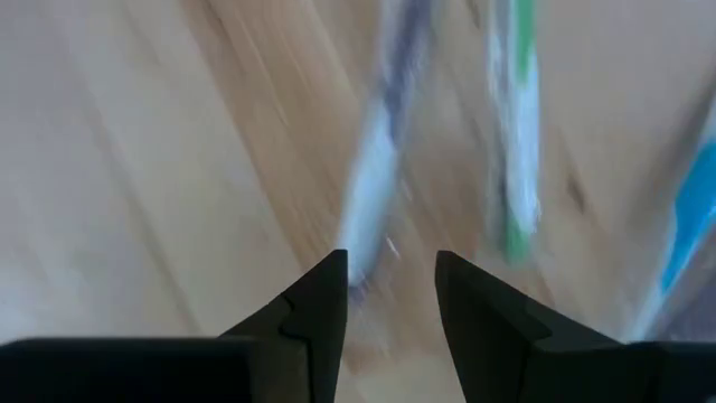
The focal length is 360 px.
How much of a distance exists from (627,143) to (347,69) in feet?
0.33

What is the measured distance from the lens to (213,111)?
12.7 centimetres

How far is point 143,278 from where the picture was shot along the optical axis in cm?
13.1

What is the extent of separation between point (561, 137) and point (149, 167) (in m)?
0.15

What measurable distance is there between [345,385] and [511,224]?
0.08m

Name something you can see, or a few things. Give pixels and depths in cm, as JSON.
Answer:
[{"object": "blurred toothbrush", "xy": [375, 191], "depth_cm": 12.8}]

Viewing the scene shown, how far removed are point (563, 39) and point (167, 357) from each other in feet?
0.48

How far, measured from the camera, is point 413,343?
13.1 centimetres

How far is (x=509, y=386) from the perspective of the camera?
0.06m

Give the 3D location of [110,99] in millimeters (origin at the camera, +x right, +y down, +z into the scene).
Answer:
(-88, -36, 127)

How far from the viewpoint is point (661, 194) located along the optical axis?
0.417 ft

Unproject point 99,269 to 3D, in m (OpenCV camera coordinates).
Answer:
(-0.094, 0.024, 0.131)

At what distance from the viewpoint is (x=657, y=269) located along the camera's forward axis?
0.13 metres

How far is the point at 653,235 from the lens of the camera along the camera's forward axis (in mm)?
128

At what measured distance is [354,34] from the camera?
0.12m
